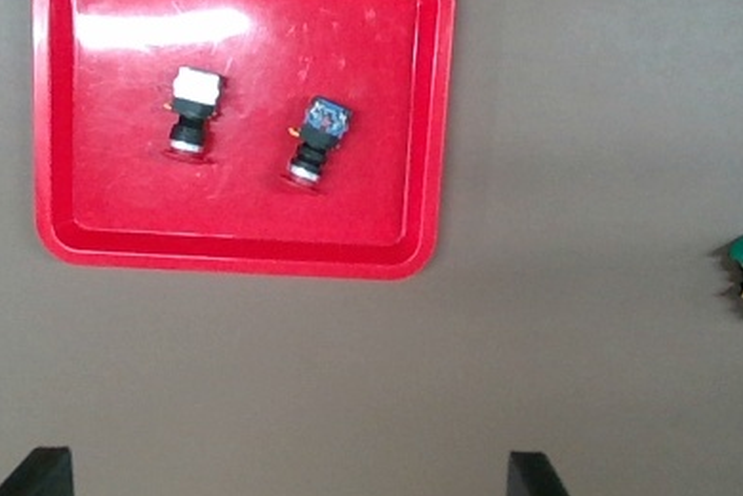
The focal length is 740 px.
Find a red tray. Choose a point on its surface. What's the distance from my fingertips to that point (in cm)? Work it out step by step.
Where the fingertips would meet: at (291, 495), depth ≈ 16.4 cm
Red tray: at (300, 25), depth ≈ 61.6 cm
Forward = object depth - fingertip depth = 61.6 - 16.4 = 45.2 cm
Right of the fingertips ≈ -2.1 cm
Down from the fingertips ≈ -22.1 cm
Distance = √(forward² + right² + down²) = √(45.2² + (-2.1)² + (-22.1)²) = 50.4 cm
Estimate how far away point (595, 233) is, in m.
0.660
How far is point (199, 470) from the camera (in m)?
0.686
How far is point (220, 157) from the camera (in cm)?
63.4
